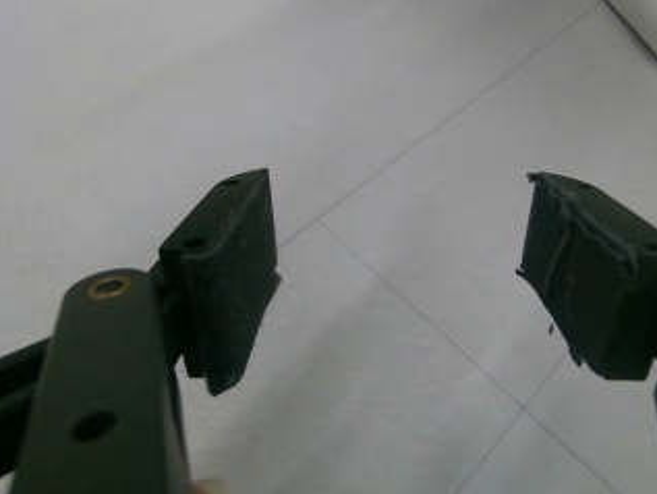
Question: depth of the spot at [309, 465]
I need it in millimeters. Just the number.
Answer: 125

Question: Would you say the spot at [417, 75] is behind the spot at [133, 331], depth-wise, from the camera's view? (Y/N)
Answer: Y

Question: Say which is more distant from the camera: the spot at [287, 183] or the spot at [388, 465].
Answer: spot at [287, 183]

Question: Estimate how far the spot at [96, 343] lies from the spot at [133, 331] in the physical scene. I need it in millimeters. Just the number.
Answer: 5

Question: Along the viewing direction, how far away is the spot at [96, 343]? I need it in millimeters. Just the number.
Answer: 69

